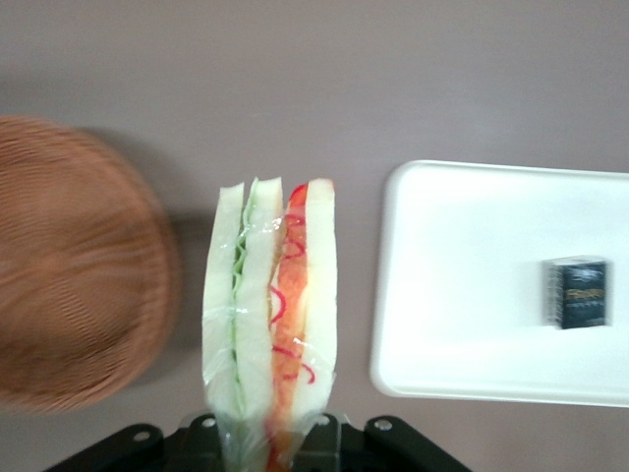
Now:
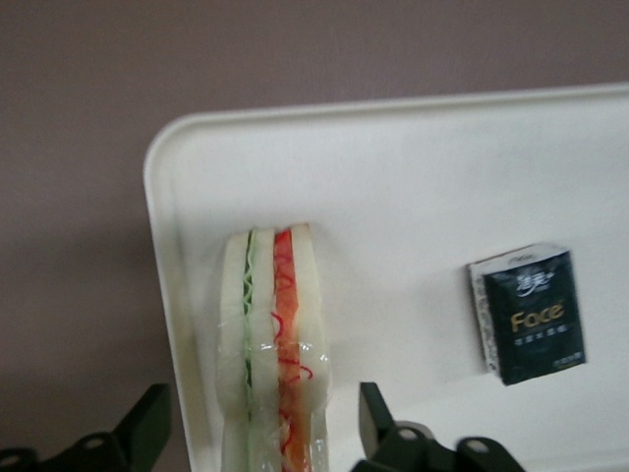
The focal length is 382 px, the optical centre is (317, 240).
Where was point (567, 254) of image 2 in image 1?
[604, 261]
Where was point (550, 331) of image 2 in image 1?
[587, 303]
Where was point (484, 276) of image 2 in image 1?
[557, 267]
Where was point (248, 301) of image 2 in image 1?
moved
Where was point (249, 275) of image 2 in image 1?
moved
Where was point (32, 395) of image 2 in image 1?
hidden
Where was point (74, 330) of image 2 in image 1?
hidden
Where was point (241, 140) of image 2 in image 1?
[437, 173]
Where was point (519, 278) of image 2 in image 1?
[575, 270]
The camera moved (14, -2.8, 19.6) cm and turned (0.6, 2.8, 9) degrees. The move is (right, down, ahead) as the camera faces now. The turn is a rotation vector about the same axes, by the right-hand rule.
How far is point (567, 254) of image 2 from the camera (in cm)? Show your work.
Same point in image 1: (604, 261)
Lens distortion: small
With the camera's turn undone = (604, 261) rotated by (-0.6, -2.8, -9) degrees = (576, 222)
Disparity in y = 222 - 254 = -32 px
Pixels from centre = 222 - 240 = -18 px
Depth = (focal length · move down - pixels from centre · move ahead) / disparity = (382 · (-2.8) - (-18) · 19.6) / (-32) = (-1069.6 - (-352.8)) / (-32) = -716.8 / (-32) = 22.4 cm
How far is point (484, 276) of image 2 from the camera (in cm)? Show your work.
Same point in image 1: (557, 267)
Lens distortion: small
With the camera's turn undone = (557, 267) rotated by (-0.6, -2.8, -9) degrees = (533, 235)
Disparity in x = 533 - 484 = 49 px
Pixels from centre = 533 - 317 = 216 px
Depth = (focal length · move right - pixels from centre · move ahead) / disparity = (382 · 14 - 216 · 19.6) / 49 = (5348 - 4233.6) / 49 = 1114.4 / 49 = 22.7 cm
